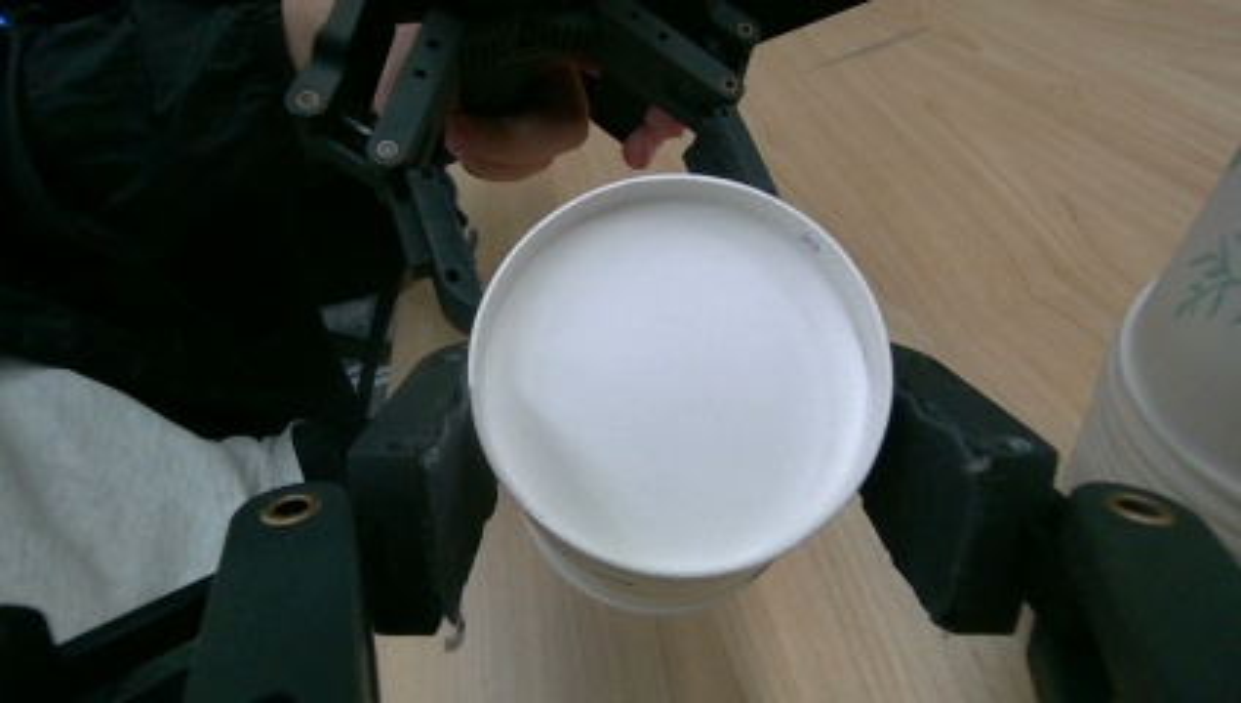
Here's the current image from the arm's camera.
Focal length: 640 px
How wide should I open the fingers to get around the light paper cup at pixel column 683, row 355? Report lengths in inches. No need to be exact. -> 2
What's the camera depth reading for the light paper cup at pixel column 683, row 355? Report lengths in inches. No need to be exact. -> 3
